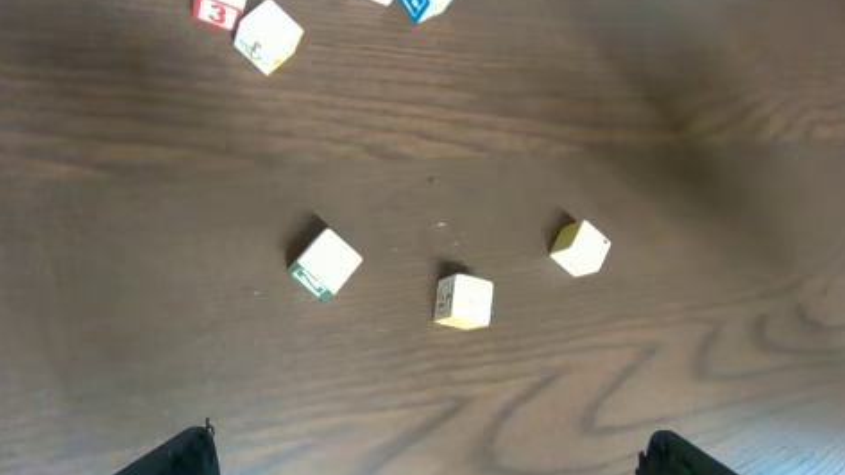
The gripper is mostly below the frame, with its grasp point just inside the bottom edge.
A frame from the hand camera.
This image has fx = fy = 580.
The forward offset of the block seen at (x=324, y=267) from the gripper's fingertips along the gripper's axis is 9.7 in.
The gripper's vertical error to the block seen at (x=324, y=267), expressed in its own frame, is 3.7 in down.
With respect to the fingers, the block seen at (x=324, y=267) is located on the left.
